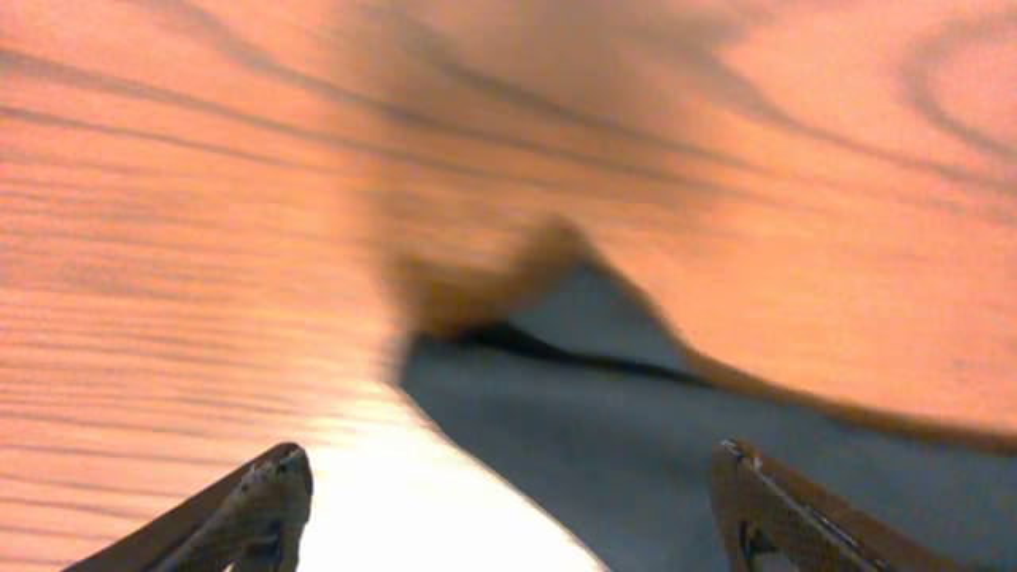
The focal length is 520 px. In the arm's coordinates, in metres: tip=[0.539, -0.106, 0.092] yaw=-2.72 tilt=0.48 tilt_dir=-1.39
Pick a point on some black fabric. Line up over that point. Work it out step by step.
Black fabric: at (563, 391)
Spot straight below the gripper: (478, 378)
Gap right in the image ≈ 0.032 m
Gap up in the image ≈ -0.004 m
Image right, in the arm's axes = (cos(yaw), sin(yaw)) = (cos(-2.72), sin(-2.72)) = (-0.912, -0.409)
Image up, in the arm's axes = (-sin(yaw), cos(yaw)) = (0.409, -0.912)
Move = gap right × image right + gap up × image up = 0.032 × (-0.912, -0.409) + (-0.004) × (0.409, -0.912) = (-0.031, -0.009) m
Goal = tip + move = (0.539, -0.106) + (-0.031, -0.009) = (0.508, -0.115) m
Distance to move = √((-0.031)² + (-0.009)²) = 0.032 m
Lined up to begin with (within 0.02 m)? 0.032 ≥ 0.02, so no
